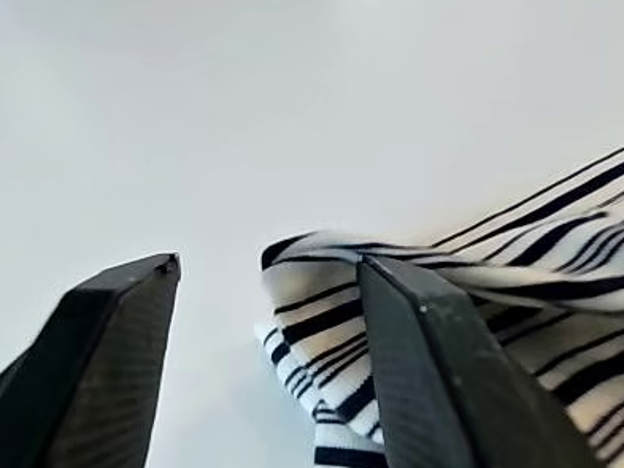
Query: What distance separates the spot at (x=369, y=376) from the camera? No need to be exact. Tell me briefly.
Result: 114 mm, roughly.
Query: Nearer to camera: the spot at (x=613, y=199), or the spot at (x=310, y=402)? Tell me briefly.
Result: Looks like the spot at (x=310, y=402).
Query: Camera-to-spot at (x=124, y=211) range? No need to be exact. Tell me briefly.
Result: The spot at (x=124, y=211) sits about 181 mm away.
